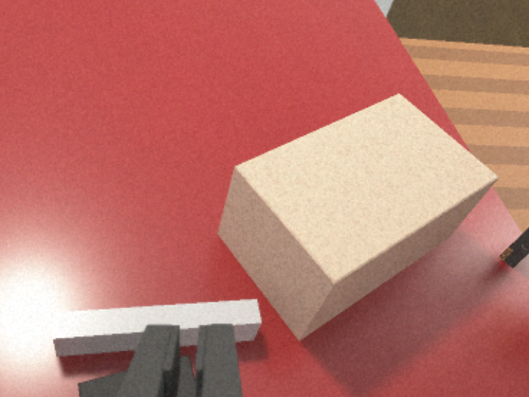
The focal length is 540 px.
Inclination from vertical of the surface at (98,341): 1°
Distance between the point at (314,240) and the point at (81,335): 11 centimeters
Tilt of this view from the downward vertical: 39°
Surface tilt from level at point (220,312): 0°
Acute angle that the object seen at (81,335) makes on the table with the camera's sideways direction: 11°
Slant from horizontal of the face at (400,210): 0°
